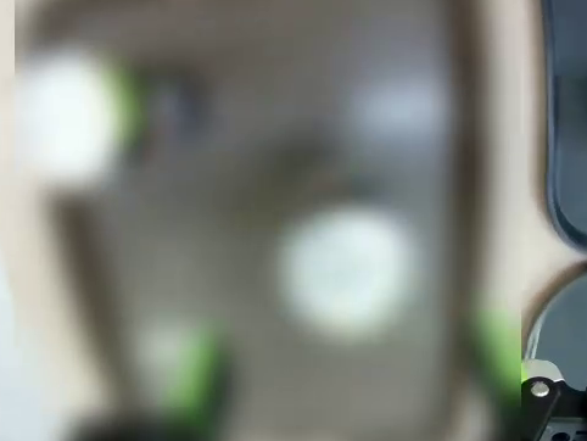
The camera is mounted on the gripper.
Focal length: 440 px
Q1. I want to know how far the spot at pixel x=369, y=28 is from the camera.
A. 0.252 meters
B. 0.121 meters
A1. A.

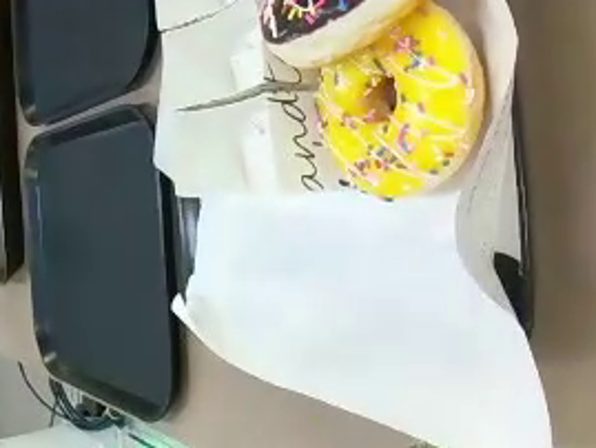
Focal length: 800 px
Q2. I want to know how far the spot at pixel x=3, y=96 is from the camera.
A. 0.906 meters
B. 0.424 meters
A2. A.

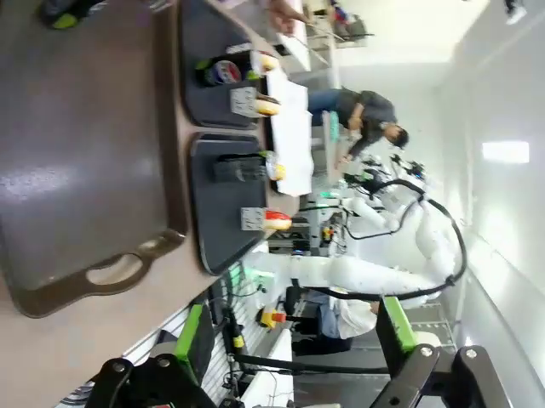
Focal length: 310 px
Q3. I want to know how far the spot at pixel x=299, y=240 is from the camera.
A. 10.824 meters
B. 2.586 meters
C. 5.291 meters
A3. B.

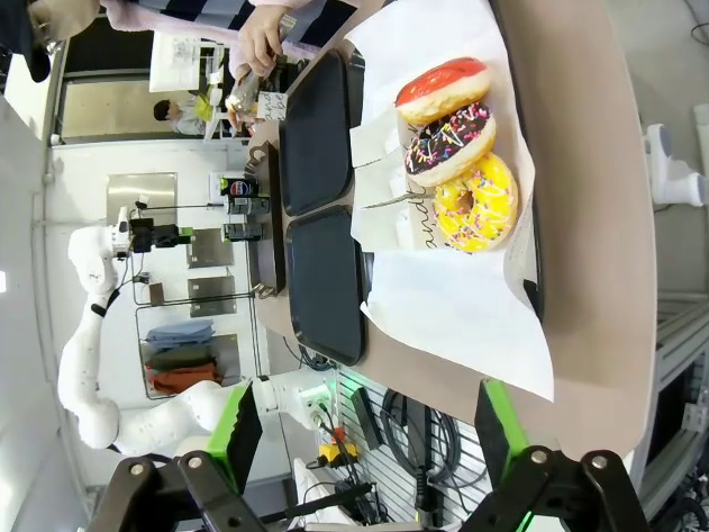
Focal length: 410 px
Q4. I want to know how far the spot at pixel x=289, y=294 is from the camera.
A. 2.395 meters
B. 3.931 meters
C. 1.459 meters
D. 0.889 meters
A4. D.

